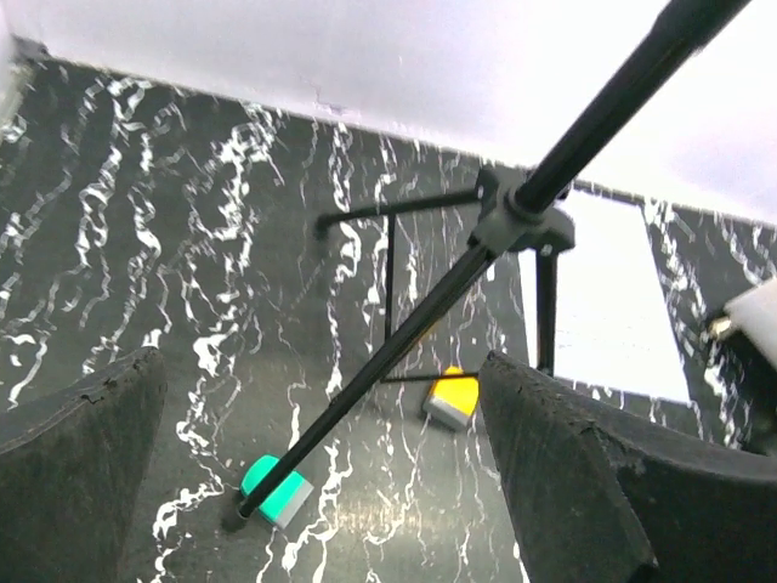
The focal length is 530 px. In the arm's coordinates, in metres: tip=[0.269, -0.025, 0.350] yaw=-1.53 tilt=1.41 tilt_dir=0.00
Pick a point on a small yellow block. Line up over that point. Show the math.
Small yellow block: at (451, 401)
Where the gripper would land: (221, 516)
Gap right in the picture ≈ 0.207 m
Gap up in the picture ≈ 0.109 m
Picture right, in the arm's axes = (cos(yaw), sin(yaw)) = (cos(-1.53), sin(-1.53)) = (0.041, -0.999)
Picture up, in the arm's axes = (-sin(yaw), cos(yaw)) = (0.999, 0.041)
Move = gap right · picture right + gap up · picture up = 0.207 · (0.041, -0.999) + 0.109 · (0.999, 0.041) = (0.117, -0.202) m
Target = tip + move = (0.269, -0.025) + (0.117, -0.202) = (0.386, -0.227) m
Length of the move = √(0.117² + (-0.202)²) = 0.233 m
Lined up before the move (within 0.02 m)? 0.233 ≥ 0.02, so no
